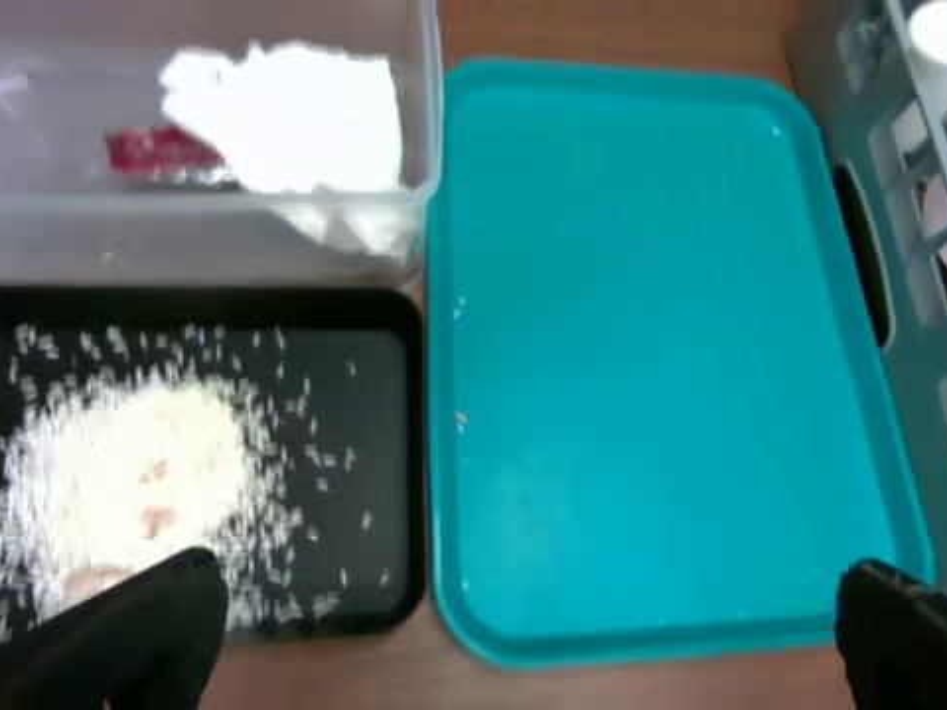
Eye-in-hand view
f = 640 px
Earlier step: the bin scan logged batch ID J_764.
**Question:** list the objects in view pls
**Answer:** Teal tray, black tray with white grains, clear plastic bin with a white crumpled item and a red item, grey basket with some items in it, brown tabletop, and two dark gripper fingers.

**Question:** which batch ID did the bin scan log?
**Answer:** The bin scan logged batch ID J_764.

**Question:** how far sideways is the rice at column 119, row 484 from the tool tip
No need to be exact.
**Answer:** Left 23 cm.

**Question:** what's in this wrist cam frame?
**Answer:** A tabletop seen from above with an empty teal tray, a black tray holding a pile of white grains, a clear plastic bin with a white crumpled item in it, and part of a grey basket, with dark gripper fingers at the bottom corners.

